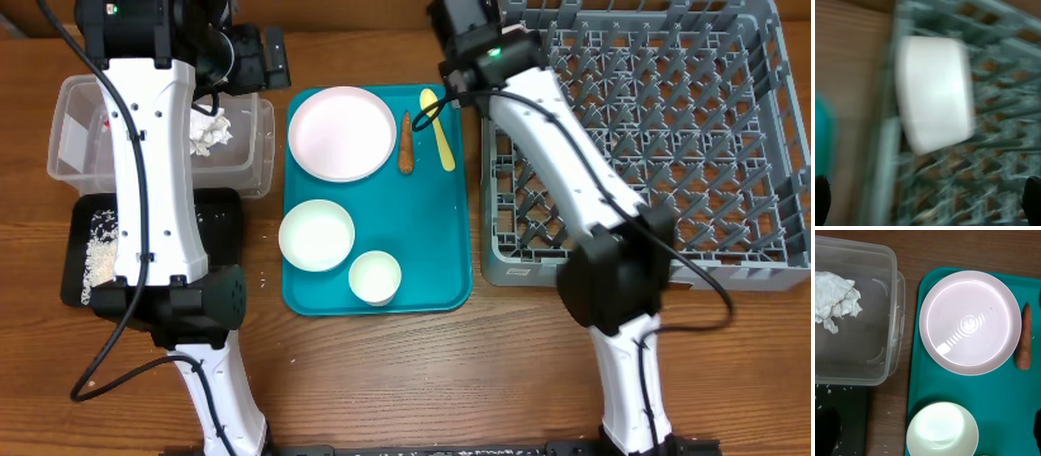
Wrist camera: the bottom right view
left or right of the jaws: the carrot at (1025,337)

right

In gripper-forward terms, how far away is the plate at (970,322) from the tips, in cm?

28.9 centimeters

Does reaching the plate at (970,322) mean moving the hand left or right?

right

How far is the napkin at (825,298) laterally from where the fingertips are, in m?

left: 0.171 meters

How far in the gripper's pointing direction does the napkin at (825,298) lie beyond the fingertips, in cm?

23.8 centimeters

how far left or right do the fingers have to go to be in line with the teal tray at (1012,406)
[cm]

right: 14.5 centimeters

